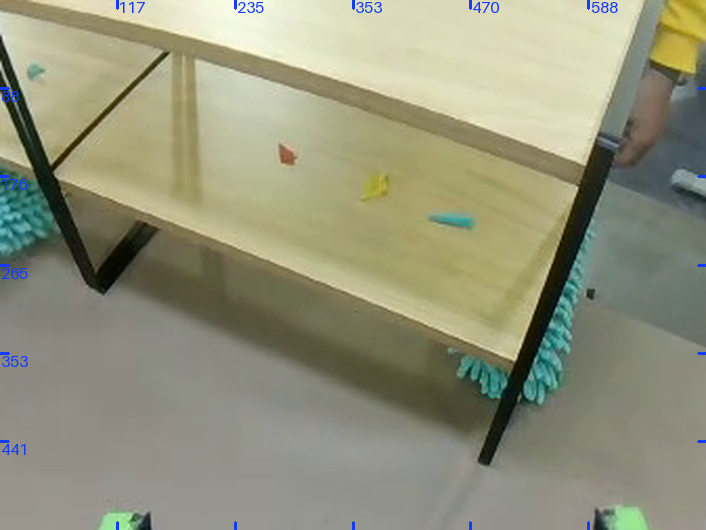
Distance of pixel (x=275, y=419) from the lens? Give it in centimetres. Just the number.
63.1

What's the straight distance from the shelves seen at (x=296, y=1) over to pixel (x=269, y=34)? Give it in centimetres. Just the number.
3.8

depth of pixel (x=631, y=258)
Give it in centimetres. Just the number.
159.6

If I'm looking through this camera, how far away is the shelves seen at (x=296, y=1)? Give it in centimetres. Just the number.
43.6

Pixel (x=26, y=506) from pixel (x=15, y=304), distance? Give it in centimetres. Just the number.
22.1

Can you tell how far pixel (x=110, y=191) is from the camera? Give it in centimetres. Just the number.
59.2

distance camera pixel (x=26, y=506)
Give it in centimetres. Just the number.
57.4

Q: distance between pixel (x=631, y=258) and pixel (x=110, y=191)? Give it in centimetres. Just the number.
128.8

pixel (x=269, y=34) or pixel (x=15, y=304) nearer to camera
pixel (x=269, y=34)

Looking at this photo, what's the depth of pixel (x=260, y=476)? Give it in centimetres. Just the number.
59.7

